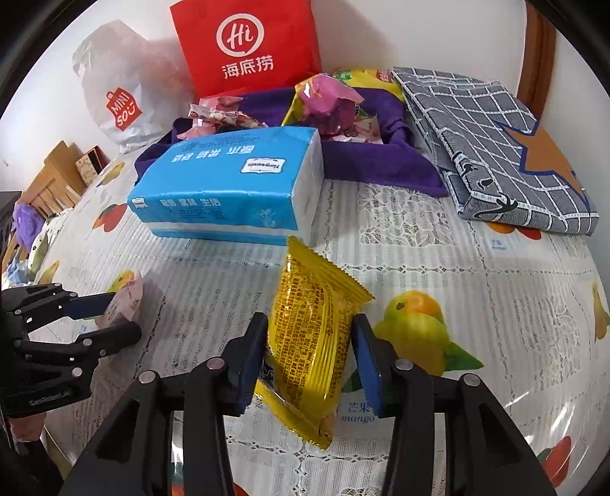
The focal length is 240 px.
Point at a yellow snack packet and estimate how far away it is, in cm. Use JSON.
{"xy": [313, 336], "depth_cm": 9.1}
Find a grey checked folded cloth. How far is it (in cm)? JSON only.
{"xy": [495, 145], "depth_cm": 20.0}
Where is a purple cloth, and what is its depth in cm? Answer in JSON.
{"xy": [362, 160], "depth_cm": 18.7}
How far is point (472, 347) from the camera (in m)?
0.11
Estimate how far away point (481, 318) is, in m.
0.12
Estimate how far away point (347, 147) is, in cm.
18.4
